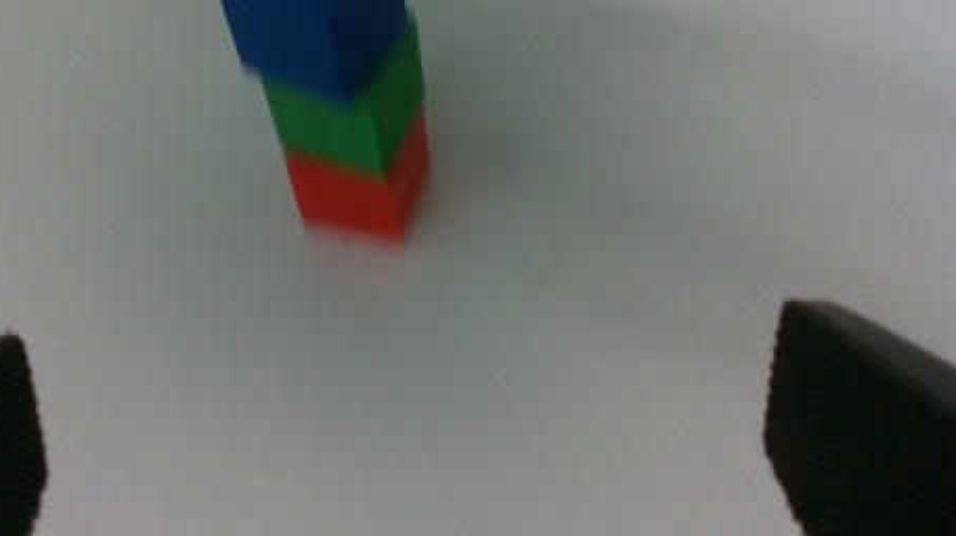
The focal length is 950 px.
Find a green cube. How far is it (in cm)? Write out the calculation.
Location: (344, 135)
Endpoints: (284, 143), (423, 85)
Span in the image = sqrt((423 - 284)^2 + (143 - 85)^2) = 151 px
True span: about 6.5 cm
Distance = focal length * true span / span in the image = 950 * 6.5 / 151 = 40.9 cm
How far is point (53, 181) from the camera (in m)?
0.48
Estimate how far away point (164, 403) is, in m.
0.41
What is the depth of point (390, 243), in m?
0.44
